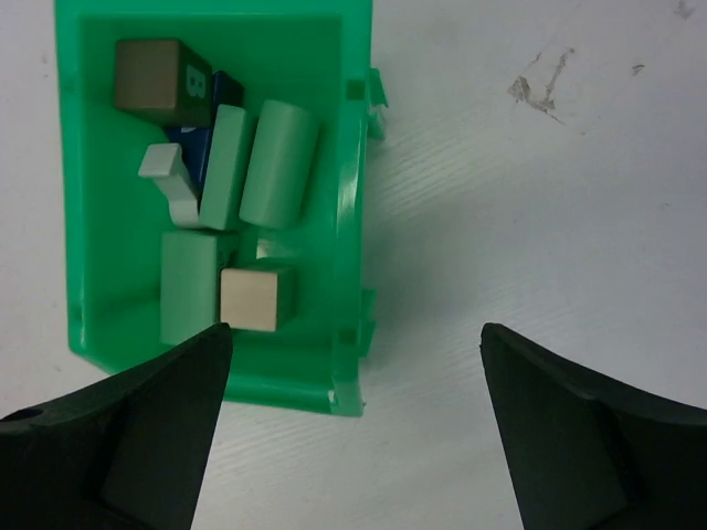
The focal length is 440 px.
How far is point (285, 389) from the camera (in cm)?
18.7
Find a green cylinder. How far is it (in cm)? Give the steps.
Position in the image: (285, 135)
Endpoints: (266, 227), (293, 106)
Size in the image = √((293 − 266)² + (227 − 106)²) = 124 px
Physical size ≈ 5.8 cm
Distance = focal length × physical size / size in the image = 440 × 5.8 / 124 = 20.6 cm
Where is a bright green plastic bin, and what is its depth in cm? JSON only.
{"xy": [301, 52], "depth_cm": 18.7}
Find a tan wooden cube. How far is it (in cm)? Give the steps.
Position in the image: (256, 295)
Endpoints: (221, 297), (293, 300)
Size in the image = √((293 − 221)² + (300 − 297)²) = 72 px
Physical size ≈ 3.8 cm
Distance = focal length × physical size / size in the image = 440 × 3.8 / 72 = 23.2 cm
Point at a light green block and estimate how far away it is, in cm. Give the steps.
Position in the image: (234, 127)
Endpoints: (217, 228), (238, 107)
Size in the image = √((238 − 217)² + (228 − 107)²) = 123 px
Physical size ≈ 5.8 cm
Distance = focal length × physical size / size in the image = 440 × 5.8 / 123 = 20.7 cm
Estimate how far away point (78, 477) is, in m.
0.07
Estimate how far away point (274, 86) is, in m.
0.23
